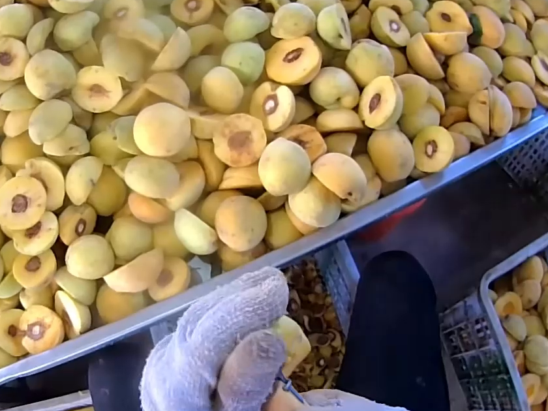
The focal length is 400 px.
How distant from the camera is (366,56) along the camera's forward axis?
0.505m

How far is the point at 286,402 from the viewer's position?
0.228 metres

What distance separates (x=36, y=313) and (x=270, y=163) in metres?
0.375

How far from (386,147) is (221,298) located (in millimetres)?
350

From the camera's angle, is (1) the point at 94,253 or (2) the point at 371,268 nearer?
(1) the point at 94,253

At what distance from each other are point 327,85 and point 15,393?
90.3cm

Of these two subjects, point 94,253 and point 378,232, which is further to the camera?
point 378,232

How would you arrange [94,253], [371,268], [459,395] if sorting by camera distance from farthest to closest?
1. [459,395]
2. [371,268]
3. [94,253]

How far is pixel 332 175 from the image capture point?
1.509ft

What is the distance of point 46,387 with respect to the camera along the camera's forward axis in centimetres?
84.4

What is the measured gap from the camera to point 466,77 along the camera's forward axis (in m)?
0.543

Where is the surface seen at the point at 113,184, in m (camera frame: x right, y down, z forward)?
(-0.222, -0.033, 0.530)

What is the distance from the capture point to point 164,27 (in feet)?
1.784

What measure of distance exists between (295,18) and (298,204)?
0.819 feet

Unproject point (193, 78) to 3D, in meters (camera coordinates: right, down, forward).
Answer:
(-0.106, -0.183, 0.547)

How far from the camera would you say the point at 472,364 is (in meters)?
0.747

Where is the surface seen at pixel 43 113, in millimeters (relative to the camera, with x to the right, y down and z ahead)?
(-291, -131, 454)

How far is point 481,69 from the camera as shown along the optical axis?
53.4cm

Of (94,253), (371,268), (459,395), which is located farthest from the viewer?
(459,395)

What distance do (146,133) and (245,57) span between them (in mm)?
167

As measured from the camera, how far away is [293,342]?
24.3cm

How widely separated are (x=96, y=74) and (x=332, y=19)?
326mm
